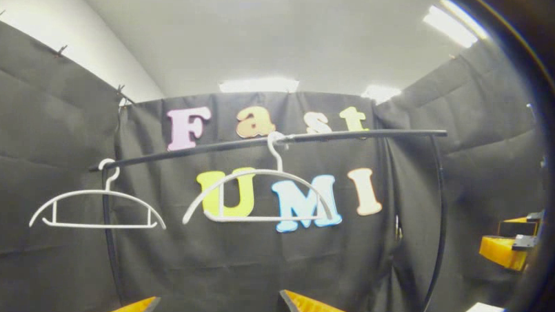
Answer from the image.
The distance from the black rail at <272, 141> to the point at <334, 199> is 0.94 metres.
Along the camera's viewing axis, the black rail at <272, 141> is 0.51 metres out.
The point at <98, 297> lies at a distance from the point at <396, 224> of about 1.80 metres.
The distance from the camera to the point at <142, 82> is 2.22 metres.
From the lens, the point at <334, 199> is about 1.31 metres away.
